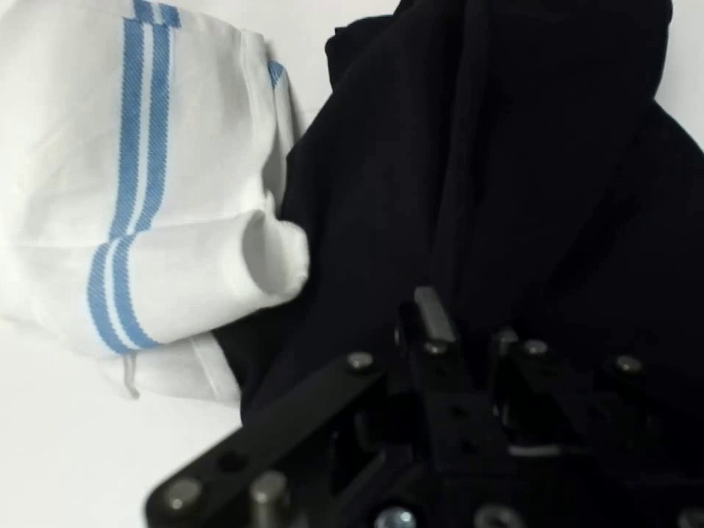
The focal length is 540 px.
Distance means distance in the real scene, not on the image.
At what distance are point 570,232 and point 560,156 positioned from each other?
35mm

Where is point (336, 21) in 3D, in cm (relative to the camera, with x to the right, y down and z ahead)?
(-0.9, -14.9, 33.0)

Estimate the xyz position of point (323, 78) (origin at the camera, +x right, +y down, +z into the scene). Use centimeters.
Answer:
(-1.7, -11.3, 32.6)

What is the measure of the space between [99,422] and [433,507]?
13.36 inches

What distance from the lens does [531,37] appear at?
0.755ft

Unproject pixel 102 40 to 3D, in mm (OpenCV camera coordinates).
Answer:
(-126, -113, 273)

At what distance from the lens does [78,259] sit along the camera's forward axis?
27.3 cm

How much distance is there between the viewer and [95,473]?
1.199 feet

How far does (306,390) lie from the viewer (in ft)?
0.36

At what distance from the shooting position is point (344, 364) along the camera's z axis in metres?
0.12

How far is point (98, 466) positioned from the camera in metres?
0.36

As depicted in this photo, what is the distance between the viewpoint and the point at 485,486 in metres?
0.08

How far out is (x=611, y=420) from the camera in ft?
0.32

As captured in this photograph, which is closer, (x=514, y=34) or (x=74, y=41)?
(x=514, y=34)

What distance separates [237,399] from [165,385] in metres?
0.04

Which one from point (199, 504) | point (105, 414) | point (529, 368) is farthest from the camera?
point (105, 414)

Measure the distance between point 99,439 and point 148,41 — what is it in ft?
0.84

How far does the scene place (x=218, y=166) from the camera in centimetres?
28.3

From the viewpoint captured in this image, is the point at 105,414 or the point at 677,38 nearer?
the point at 677,38

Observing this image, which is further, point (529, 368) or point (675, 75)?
point (675, 75)

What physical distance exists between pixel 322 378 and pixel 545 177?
143 mm

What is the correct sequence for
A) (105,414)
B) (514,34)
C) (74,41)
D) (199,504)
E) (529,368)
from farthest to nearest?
(105,414) > (74,41) > (514,34) > (529,368) > (199,504)

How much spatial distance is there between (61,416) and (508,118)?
0.34 meters
